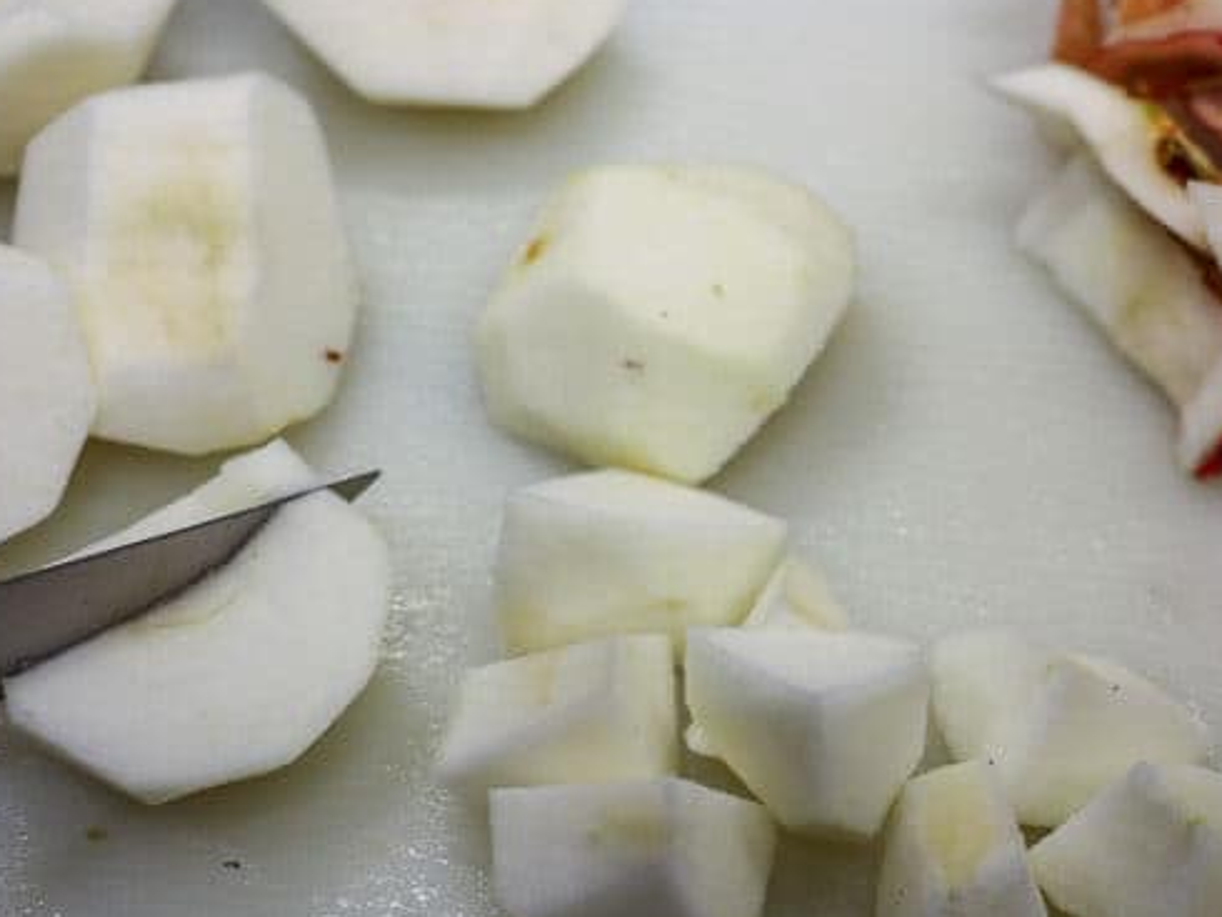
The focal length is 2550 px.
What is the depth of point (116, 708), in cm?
35.9
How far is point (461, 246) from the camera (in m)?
0.44
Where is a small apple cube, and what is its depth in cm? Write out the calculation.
Location: (663, 316)
Edges: (488, 401), (843, 226)
Span in pixels = sqrt((843 - 488)^2 + (401 - 226)^2) = 396 px
True span ≈ 6.1 cm
Depth = focal length * true span / span in pixels = 2550 * 6.1 / 396 = 39.3 cm
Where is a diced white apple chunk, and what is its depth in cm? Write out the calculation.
Location: (221, 663)
Edges: (56, 753), (386, 568)
Span in pixels = sqrt((386 - 56)^2 + (753 - 568)^2) = 378 px
True span ≈ 5.4 cm
Depth = focal length * true span / span in pixels = 2550 * 5.4 / 378 = 36.4 cm
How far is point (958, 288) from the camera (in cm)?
43.6
